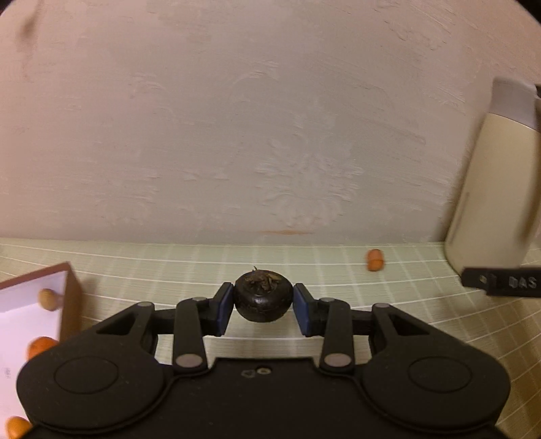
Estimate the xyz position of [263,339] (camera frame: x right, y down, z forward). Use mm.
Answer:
(-2, 97, 207)

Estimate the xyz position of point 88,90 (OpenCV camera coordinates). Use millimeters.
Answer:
(-237, -187, 238)

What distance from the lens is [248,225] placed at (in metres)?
0.340

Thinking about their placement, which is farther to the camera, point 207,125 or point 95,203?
point 95,203

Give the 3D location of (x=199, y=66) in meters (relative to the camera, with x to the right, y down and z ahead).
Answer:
(-0.075, -0.186, 0.237)

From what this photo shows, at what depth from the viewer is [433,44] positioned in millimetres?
202

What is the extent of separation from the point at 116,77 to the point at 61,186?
201 millimetres

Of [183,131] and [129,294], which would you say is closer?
[129,294]

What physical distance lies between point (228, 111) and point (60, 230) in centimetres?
36.2

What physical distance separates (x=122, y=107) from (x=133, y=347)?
12.12 inches

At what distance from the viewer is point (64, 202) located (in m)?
0.318

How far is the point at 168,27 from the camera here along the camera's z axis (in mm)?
208

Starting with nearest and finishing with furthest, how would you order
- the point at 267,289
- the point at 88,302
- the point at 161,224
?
the point at 267,289 < the point at 88,302 < the point at 161,224

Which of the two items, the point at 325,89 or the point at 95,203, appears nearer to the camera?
the point at 325,89

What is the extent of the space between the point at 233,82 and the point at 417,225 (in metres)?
0.324

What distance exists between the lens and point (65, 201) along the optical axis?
1.044 feet

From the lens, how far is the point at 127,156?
0.290 meters

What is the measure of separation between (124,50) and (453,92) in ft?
1.415

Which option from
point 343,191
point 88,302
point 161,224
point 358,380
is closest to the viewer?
point 358,380

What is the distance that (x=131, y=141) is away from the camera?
28.0cm

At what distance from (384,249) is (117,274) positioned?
35.3 cm

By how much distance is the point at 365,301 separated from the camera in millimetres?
241

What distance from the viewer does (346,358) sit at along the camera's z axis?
0.062 metres
